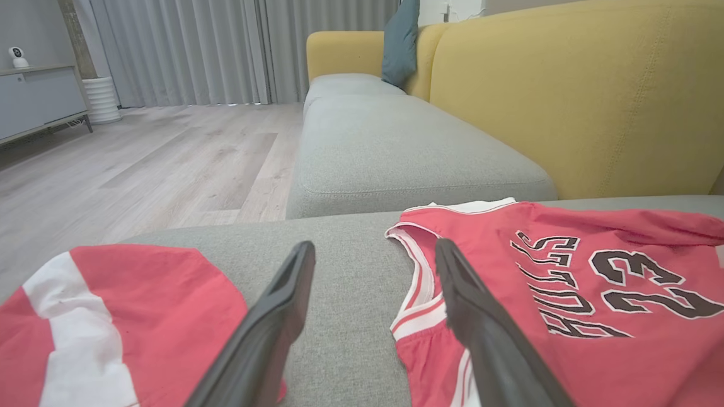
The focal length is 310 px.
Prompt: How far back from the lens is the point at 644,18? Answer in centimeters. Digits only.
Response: 49.9

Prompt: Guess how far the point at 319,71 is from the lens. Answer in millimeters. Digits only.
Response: 2697

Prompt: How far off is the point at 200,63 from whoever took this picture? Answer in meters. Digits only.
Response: 3.296

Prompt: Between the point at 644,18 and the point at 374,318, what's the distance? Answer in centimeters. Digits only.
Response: 67.5

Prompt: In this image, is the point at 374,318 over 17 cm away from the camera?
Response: yep

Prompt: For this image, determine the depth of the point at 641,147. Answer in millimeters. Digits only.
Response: 536

